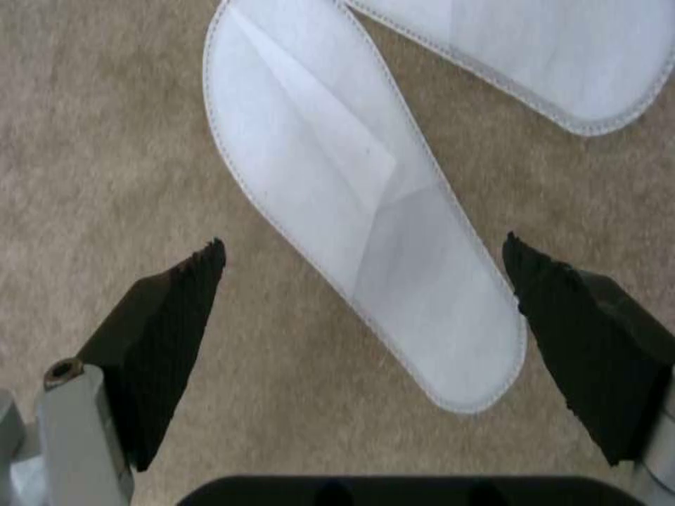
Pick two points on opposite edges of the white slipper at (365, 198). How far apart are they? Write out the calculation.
Actual size ≈ 11.0 cm
Edge pixels: (289, 241), (434, 160)
Size in pixels = √((434 - 289)² + (241 - 160)²) = 166 px
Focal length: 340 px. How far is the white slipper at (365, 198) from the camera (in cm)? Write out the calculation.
Depth = focal length × actual size / size in pixels = 340 × 11.0 / 166 = 22.5 cm
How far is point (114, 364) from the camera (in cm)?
7.1
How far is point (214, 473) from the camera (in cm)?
29.1
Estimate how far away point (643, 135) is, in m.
0.230
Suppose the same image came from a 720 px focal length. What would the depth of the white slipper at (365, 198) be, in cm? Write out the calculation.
Depth = focal length × actual size / size in pixels = 720 × 11.0 / 166 = 47.7 cm
